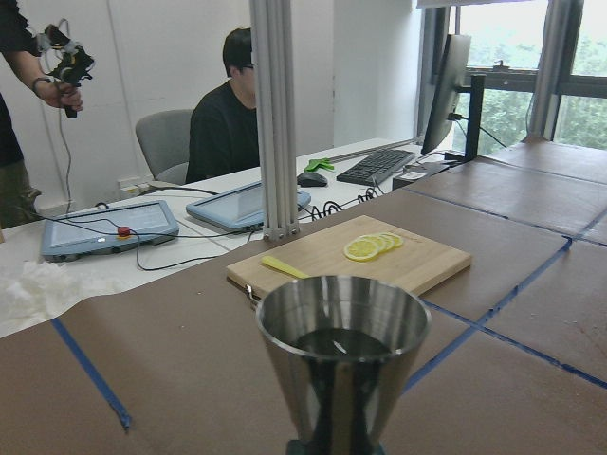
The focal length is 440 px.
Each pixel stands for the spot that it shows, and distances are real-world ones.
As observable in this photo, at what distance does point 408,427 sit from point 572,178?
3.292 feet

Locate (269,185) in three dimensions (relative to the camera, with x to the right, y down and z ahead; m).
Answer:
(-0.059, -0.077, 0.761)

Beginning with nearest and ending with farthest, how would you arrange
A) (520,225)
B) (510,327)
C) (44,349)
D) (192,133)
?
(44,349) → (510,327) → (520,225) → (192,133)

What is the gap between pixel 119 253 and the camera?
3.258 ft

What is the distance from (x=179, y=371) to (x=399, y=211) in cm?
60.0

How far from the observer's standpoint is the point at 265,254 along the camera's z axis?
72.8 cm

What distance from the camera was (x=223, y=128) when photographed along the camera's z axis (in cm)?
167.7

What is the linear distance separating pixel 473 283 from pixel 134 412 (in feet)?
1.639

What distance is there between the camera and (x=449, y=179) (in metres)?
1.159

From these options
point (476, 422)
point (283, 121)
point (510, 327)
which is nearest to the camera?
point (476, 422)

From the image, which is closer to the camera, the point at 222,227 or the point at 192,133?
the point at 222,227

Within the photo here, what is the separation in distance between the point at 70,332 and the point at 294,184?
0.423 metres

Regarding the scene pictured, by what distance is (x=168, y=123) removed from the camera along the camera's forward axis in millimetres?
1924

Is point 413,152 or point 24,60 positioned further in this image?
point 413,152

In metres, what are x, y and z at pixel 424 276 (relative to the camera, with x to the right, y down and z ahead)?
(0.180, 0.070, 0.662)

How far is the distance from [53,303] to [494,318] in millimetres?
691

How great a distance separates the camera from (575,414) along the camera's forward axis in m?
0.440

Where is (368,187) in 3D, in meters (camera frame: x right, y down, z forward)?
(0.207, -0.138, 1.418)

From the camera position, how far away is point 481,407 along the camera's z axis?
45.1 centimetres

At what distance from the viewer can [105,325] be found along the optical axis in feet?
1.905

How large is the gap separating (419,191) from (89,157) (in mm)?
1978

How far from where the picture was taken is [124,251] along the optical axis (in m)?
0.996
